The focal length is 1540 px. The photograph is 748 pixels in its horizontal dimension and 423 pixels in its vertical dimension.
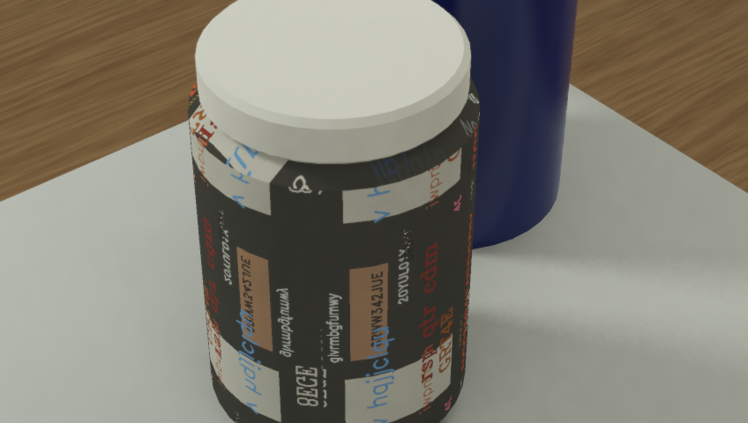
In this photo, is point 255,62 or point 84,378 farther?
point 84,378

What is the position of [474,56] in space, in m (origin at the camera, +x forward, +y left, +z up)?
(0.518, -0.034, 0.052)

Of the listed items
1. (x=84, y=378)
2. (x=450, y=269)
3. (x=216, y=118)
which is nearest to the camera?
(x=216, y=118)

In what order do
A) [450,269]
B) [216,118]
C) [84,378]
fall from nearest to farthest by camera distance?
[216,118] < [450,269] < [84,378]

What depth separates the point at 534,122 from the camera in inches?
21.56

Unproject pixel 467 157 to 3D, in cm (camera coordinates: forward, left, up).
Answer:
(43.8, -2.6, 1.5)

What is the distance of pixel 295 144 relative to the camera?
0.412 metres

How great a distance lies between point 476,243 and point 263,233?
0.155 meters

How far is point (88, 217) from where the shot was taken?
58.5cm

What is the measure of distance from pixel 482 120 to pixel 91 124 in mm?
1287

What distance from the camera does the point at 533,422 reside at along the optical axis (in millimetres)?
503

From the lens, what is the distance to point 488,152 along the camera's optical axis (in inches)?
21.45

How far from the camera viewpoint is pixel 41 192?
597 mm

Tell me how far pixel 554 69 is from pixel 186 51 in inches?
54.62

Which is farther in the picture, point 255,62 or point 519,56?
point 519,56

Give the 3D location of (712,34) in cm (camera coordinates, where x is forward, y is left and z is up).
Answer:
(192.3, -42.2, 22.1)

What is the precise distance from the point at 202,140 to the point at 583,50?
1503 millimetres

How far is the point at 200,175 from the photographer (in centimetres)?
44.2

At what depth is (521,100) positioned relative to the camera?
536 mm

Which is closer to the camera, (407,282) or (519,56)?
(407,282)

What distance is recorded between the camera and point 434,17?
0.447 metres

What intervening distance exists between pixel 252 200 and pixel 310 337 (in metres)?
0.050

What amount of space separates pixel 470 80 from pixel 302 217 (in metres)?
0.071
